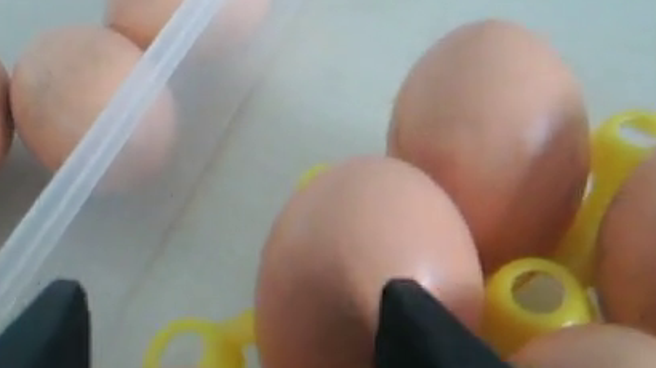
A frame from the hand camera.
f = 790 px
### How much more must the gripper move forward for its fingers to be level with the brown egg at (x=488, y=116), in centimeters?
About 5.5 cm.

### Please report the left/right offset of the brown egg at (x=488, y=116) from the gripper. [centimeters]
Right 5.3 cm.

